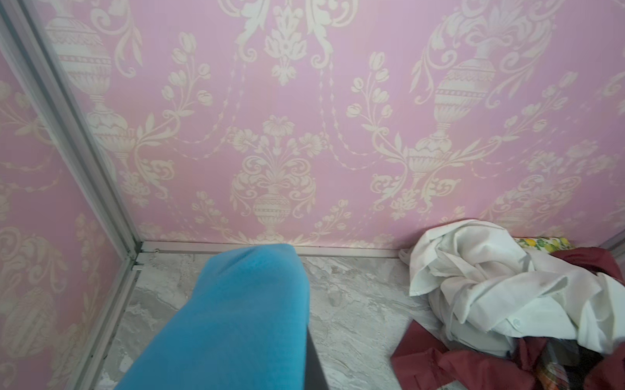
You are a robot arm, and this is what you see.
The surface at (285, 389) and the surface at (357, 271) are 23 inches apart.
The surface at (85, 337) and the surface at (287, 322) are 24 inches apart.
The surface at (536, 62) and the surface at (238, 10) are 17 inches apart.
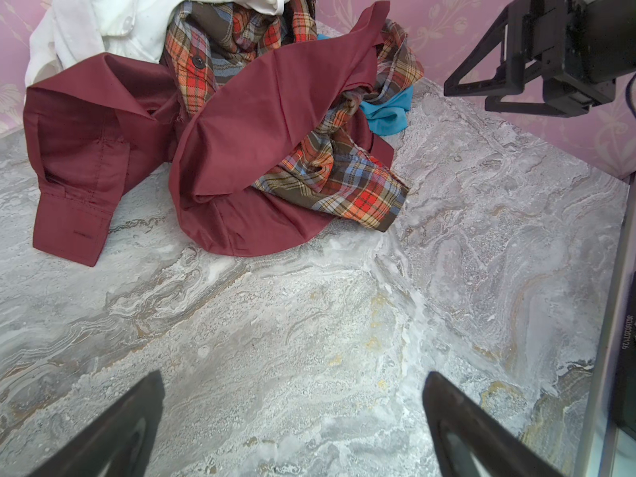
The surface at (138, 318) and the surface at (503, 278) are 16 inches apart.
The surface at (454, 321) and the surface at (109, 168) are 16 inches apart.
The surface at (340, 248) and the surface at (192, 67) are 9 inches apart.
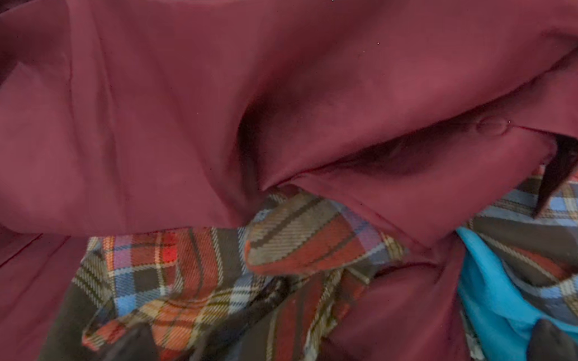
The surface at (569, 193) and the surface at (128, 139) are 8 inches apart.
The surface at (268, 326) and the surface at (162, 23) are 4 inches apart.
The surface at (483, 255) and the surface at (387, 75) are 4 inches apart.
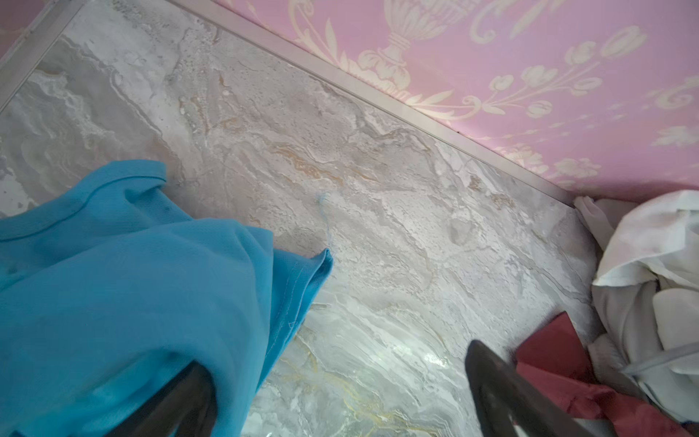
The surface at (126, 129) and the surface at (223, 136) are 3 inches apart.
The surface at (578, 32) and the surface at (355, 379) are 13 inches apart.
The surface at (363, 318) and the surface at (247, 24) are 12 inches apart.
